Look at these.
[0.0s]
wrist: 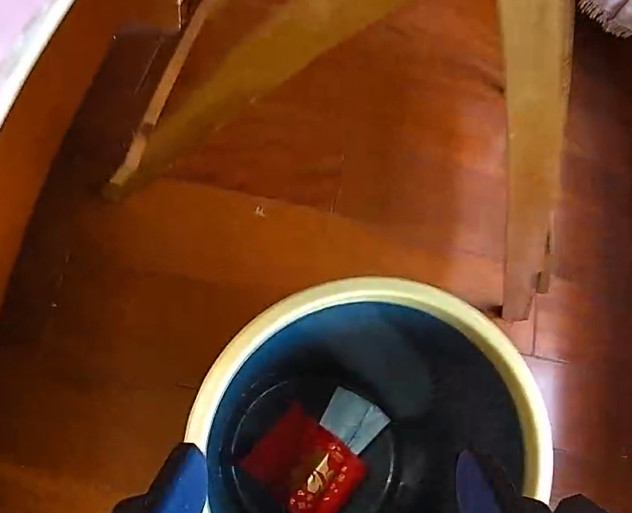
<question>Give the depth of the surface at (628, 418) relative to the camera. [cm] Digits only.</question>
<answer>59.8</answer>
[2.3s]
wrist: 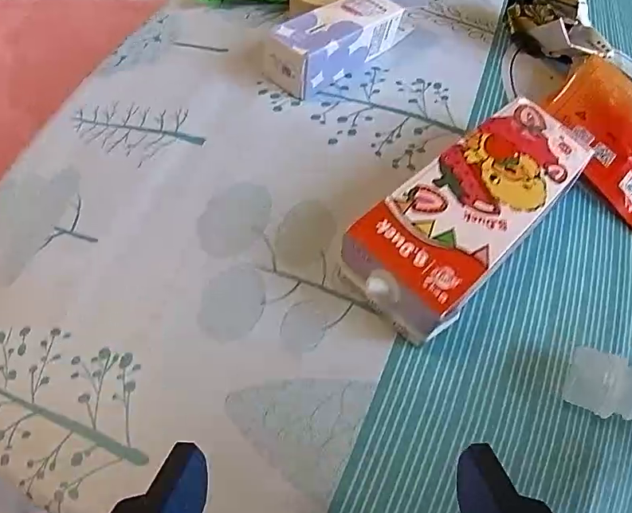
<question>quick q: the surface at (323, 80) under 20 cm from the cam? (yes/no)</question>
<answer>no</answer>
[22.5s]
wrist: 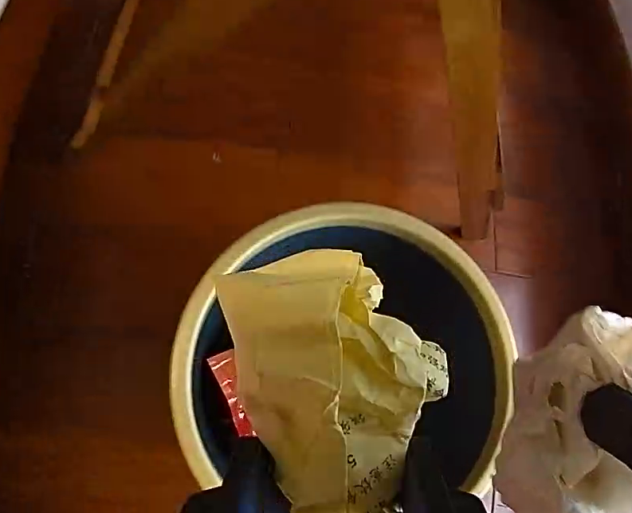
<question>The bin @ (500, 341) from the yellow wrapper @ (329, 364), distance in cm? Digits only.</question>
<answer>27.2</answer>
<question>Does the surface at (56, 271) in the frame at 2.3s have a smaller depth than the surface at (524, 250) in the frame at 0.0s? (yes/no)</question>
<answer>yes</answer>
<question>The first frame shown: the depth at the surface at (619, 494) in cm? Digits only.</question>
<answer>55.1</answer>
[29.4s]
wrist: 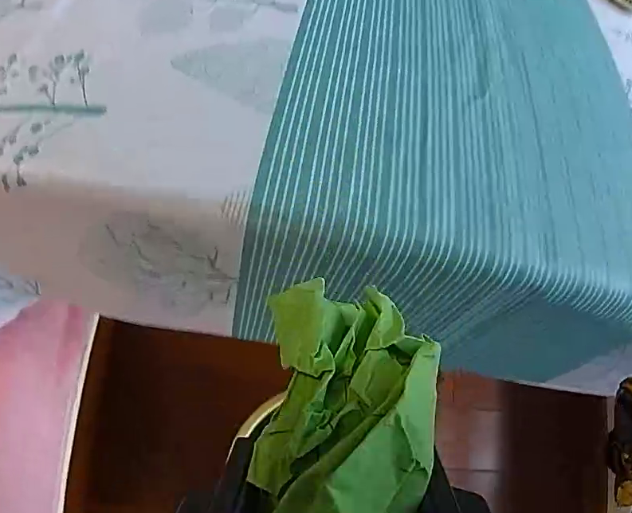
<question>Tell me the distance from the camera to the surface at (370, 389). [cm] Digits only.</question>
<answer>9.7</answer>
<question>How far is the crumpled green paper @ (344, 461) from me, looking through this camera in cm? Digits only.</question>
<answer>8.2</answer>
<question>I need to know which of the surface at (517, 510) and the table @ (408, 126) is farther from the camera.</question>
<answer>surface at (517, 510)</answer>
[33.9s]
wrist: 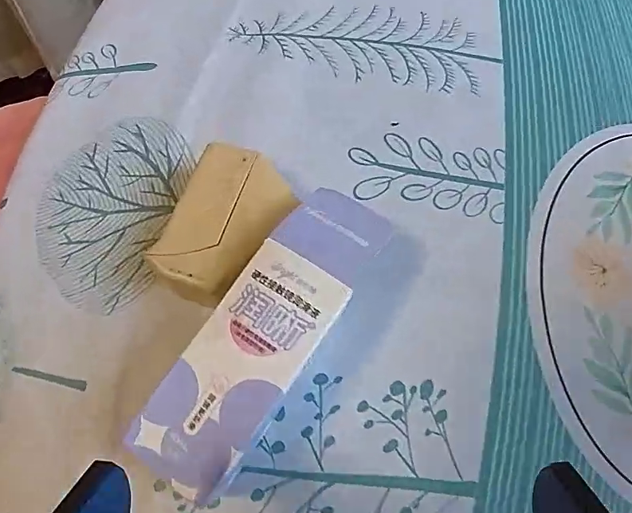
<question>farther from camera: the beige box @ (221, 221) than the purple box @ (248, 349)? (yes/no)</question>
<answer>yes</answer>
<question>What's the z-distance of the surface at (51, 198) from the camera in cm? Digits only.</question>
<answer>21.8</answer>
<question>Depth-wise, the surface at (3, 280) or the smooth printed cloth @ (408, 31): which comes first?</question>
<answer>surface at (3, 280)</answer>
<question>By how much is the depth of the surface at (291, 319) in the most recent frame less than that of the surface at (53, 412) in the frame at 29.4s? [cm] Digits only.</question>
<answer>21.4</answer>
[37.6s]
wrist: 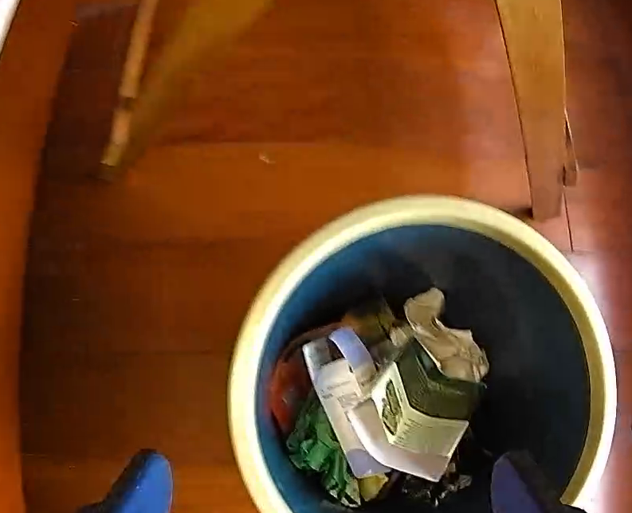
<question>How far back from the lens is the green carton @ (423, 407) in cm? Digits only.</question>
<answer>34.7</answer>
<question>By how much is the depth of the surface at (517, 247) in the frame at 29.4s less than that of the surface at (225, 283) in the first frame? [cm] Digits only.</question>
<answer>34.9</answer>
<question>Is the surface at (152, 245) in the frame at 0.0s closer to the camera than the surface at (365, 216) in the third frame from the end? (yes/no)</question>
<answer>no</answer>
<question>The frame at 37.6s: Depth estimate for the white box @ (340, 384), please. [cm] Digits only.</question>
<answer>35.4</answer>
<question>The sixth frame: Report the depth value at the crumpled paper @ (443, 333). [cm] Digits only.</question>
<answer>38.8</answer>
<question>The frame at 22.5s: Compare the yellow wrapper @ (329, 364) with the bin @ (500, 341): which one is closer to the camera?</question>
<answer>yellow wrapper</answer>
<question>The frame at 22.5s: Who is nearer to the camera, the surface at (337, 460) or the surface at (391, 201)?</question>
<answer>surface at (337, 460)</answer>
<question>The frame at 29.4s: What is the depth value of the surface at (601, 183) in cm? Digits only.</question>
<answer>23.8</answer>
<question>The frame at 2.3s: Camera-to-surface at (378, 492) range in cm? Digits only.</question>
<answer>17.5</answer>
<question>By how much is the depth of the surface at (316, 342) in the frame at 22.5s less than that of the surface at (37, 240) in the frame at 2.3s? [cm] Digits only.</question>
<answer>12.9</answer>
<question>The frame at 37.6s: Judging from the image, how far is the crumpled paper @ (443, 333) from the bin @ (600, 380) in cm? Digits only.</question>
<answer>14.3</answer>
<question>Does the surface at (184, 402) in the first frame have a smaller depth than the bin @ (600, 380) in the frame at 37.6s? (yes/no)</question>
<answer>no</answer>
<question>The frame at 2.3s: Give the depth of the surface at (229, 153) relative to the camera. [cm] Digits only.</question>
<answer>25.7</answer>
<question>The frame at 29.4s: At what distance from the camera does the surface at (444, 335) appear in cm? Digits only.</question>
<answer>25.2</answer>
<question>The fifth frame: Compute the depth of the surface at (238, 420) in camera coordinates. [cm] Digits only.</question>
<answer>14.1</answer>
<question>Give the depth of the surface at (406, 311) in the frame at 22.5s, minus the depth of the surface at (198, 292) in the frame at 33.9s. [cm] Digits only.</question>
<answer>24.7</answer>
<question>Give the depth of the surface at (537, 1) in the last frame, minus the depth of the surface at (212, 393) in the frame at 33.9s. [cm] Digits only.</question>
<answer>8.0</answer>
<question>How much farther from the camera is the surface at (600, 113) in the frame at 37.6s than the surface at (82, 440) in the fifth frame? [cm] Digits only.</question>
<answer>45.6</answer>
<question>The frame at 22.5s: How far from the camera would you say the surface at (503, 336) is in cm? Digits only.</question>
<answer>33.2</answer>
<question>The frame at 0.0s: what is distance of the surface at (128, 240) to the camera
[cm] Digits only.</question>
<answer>54.9</answer>
